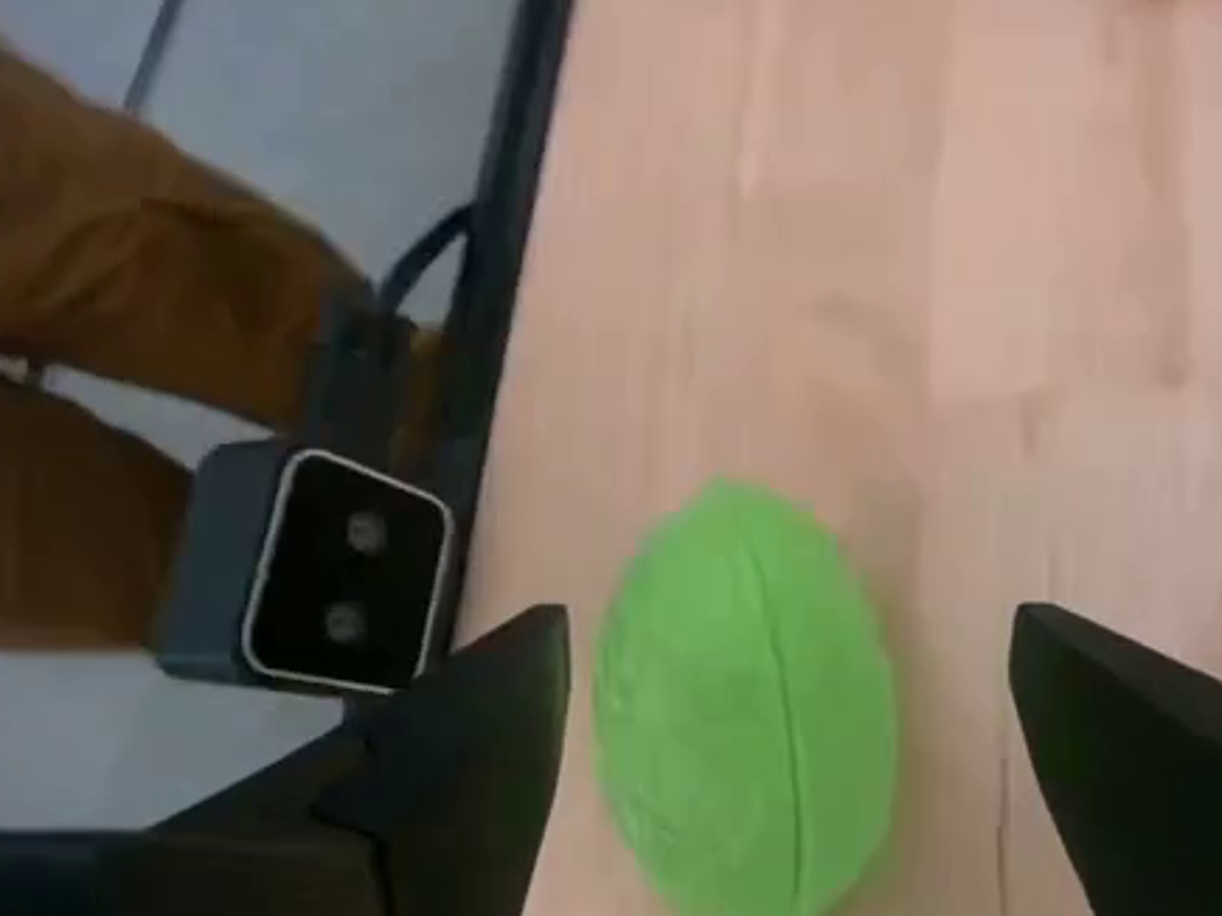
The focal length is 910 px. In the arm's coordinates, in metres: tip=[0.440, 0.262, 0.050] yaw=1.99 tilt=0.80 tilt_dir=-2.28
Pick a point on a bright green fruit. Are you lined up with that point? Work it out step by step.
Bright green fruit: pixel (748, 729)
Going straight down, the gripper lands at: (877, 675)
Error right in the image ~ -0.016 m
Error up in the image ~ -0.008 m
Image right, in the arm's axes = (cos(yaw), sin(yaw)) = (cos(1.99), sin(1.99)) = (-0.407, 0.913)
Image up, in the arm's axes = (-sin(yaw), cos(yaw)) = (-0.913, -0.407)
Move = error right * image right + error up * image up = -0.016 * (-0.407, 0.913) + (-0.008) * (-0.913, -0.407) = (0.014, -0.011) m
New position = tip + move = (0.440, 0.262) + (0.014, -0.011) = (0.454, 0.251) m
Distance to move = sqrt(0.014**2 + (-0.011)**2) = 0.018 m
Lined up (within 0.02 m)? 0.018 < 0.02, so yes
